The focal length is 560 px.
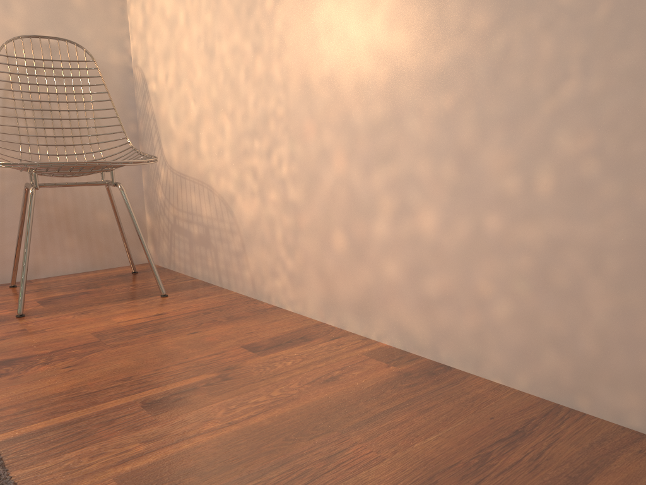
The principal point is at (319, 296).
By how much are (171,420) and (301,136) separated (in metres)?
0.89

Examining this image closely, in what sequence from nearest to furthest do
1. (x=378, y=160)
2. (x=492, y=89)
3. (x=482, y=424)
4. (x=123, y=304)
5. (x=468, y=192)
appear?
(x=482, y=424), (x=492, y=89), (x=468, y=192), (x=378, y=160), (x=123, y=304)

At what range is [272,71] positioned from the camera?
1.62 metres

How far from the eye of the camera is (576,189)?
40.0 inches

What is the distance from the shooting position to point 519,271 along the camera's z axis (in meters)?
1.13

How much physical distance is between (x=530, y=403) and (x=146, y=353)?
35.9 inches

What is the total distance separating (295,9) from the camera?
1.50 meters

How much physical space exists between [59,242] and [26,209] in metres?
0.27

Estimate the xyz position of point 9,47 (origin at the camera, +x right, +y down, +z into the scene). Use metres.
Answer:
(-1.12, -0.90, 2.02)

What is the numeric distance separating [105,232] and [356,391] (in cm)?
162

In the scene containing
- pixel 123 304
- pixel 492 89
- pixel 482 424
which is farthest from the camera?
pixel 123 304

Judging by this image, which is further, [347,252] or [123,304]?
[123,304]

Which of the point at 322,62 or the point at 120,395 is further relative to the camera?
the point at 322,62

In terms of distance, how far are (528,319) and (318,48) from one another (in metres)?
0.88

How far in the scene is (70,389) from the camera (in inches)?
47.4

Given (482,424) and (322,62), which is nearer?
(482,424)

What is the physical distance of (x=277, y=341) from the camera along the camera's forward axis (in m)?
1.49

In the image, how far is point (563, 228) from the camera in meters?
1.05

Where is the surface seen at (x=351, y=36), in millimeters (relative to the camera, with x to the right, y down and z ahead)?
(79, -638, 1366)

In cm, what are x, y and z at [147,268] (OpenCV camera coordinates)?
(-74, -12, 240)

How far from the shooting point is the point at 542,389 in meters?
1.14

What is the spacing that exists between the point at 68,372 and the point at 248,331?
48 centimetres

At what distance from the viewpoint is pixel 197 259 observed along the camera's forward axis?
2.18m
